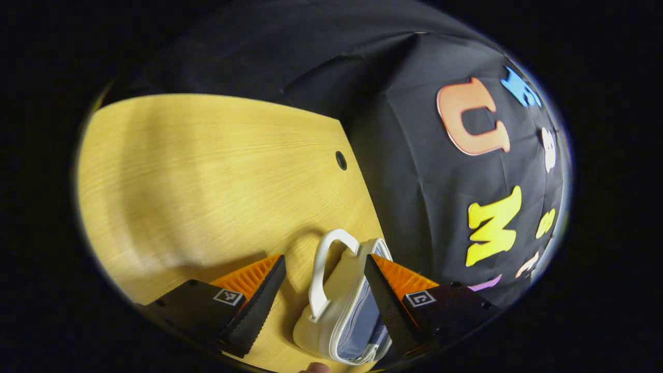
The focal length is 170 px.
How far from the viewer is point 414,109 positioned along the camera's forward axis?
1.336 feet

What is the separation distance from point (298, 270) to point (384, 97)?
547mm

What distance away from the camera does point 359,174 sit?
51.4 centimetres

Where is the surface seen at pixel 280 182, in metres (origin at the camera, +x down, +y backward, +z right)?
(-0.011, -0.202, -0.063)

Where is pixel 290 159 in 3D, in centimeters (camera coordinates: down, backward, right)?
(-5.1, -23.5, -5.8)

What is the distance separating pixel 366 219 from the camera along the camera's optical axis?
0.452 m

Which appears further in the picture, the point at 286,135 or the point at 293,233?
the point at 286,135

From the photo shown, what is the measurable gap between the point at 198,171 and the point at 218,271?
0.097 meters

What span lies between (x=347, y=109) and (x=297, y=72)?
8.81 inches

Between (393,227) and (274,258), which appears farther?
(393,227)

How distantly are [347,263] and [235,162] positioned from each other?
0.195 meters

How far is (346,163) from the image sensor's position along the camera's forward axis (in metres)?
0.434

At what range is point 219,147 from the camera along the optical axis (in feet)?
0.444

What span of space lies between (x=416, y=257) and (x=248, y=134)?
2.293 feet

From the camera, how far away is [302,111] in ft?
1.058

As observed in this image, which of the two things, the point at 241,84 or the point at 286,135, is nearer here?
the point at 286,135

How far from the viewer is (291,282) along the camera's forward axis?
6.23 inches

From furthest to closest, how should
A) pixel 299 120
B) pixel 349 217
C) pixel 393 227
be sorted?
pixel 393 227 > pixel 349 217 > pixel 299 120

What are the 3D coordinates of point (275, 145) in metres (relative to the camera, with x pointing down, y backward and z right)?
(-0.070, -0.214, -0.075)

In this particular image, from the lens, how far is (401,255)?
57.7 centimetres

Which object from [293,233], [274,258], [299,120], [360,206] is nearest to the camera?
[274,258]

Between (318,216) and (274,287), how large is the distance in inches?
6.04

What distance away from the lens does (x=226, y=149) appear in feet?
0.467
